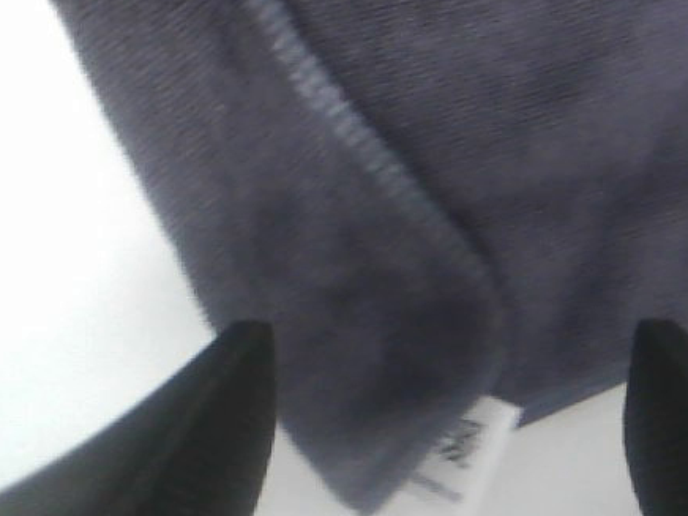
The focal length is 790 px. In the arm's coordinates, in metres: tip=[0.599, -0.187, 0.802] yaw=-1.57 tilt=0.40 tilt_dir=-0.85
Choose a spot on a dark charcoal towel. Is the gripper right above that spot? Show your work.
Dark charcoal towel: at (467, 97)
Where the gripper would land: (388, 308)
Offset right in the picture ~ 0.017 m
Offset up in the picture ~ 0.042 m
Picture right, in the arm's axes = (cos(yaw), sin(yaw)) = (cos(-1.57), sin(-1.57)) = (0.001, -1.000)
Picture up, in the arm's axes = (-sin(yaw), cos(yaw)) = (1.000, 0.001)
Move = offset right * picture right + offset up * picture up = 0.017 * (0.001, -1.000) + 0.042 * (1.000, 0.001) = (0.042, -0.017) m
Target = tip + move = (0.599, -0.187) + (0.042, -0.017) = (0.641, -0.204) m
Length of the move = sqrt(0.042**2 + (-0.017)**2) = 0.045 m
Lined up (within 0.02 m)? 0.045 >= 0.02, so no
